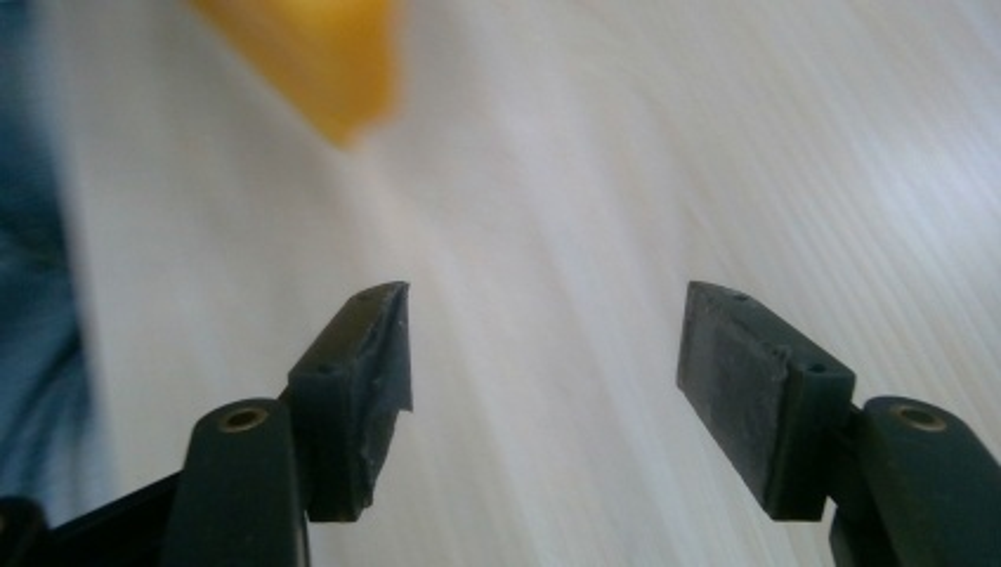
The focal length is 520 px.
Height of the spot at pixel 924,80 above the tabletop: 0.0 centimeters
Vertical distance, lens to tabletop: 21.5 centimeters
